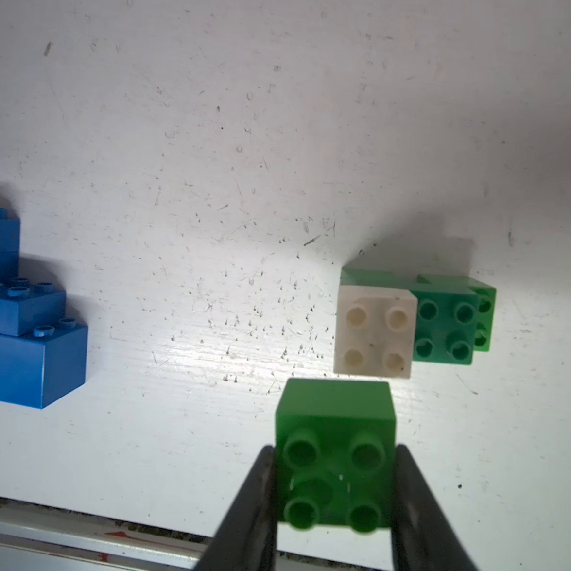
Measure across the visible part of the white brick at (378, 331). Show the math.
True size ≈ 3.2 cm
Edges: (336, 328), (414, 334)
Size in pixels = √((414 − 336)² + (334 − 328)²) = 78 px
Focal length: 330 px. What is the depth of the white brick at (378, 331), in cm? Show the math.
Distance from the camera = focal length × true size ÷ size in pixels = 330 × 3.2 ÷ 78 = 13.5 cm
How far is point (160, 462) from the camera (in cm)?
22.5
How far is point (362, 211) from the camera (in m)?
0.199
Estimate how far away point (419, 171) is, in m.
0.195
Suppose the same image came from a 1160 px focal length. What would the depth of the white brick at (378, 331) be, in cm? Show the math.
Distance from the camera = focal length × true size ÷ size in pixels = 1160 × 3.2 ÷ 78 = 47.6 cm
